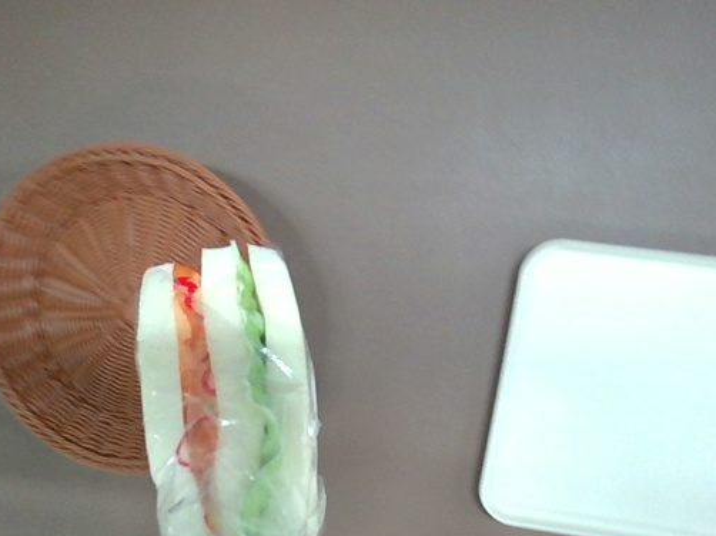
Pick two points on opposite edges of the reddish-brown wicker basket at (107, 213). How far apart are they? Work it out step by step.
Real size ≈ 28.4 cm
Edges: (26, 425), (170, 152)
Apparent size = √((170 - 26)² + (425 - 152)²) = 309 px
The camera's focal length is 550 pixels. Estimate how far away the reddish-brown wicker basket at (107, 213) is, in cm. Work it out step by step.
Depth = focal length × real size / apparent size = 550 × 28.4 / 309 = 50.6 cm
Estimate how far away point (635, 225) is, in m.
0.473
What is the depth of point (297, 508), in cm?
13.3
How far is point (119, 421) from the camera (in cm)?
54.3
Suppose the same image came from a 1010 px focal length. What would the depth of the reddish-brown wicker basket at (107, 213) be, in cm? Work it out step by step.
Depth = focal length × real size / apparent size = 1010 × 28.4 / 309 = 92.8 cm
